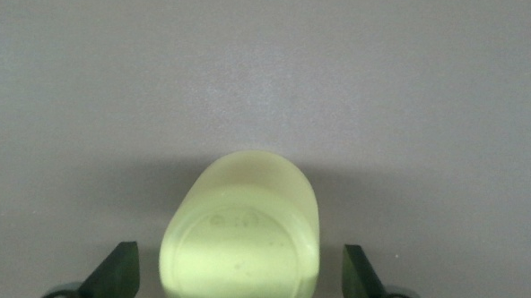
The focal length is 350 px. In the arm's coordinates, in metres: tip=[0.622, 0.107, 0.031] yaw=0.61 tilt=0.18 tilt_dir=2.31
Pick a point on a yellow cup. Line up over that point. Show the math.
Yellow cup: pixel (239, 255)
Spot straight below the gripper: (244, 253)
Gap right in the picture ≈ 0.002 m
Gap up in the picture ≈ 0.013 m
Picture right, in the arm's axes = (cos(yaw), sin(yaw)) = (cos(0.61), sin(0.61)) = (0.820, 0.573)
Picture up, in the arm's axes = (-sin(yaw), cos(yaw)) = (-0.573, 0.820)
Move = gap right * picture right + gap up * picture up = 0.002 * (0.820, 0.573) + 0.013 * (-0.573, 0.820) = (-0.006, 0.012) m
Goal = tip + move = (0.622, 0.107) + (-0.006, 0.012) = (0.616, 0.119) m
Distance to move = sqrt((-0.006)^2 + 0.012^2) = 0.013 m
Lined up to begin with (within 0.02 m)? 0.013 < 0.02, so yes
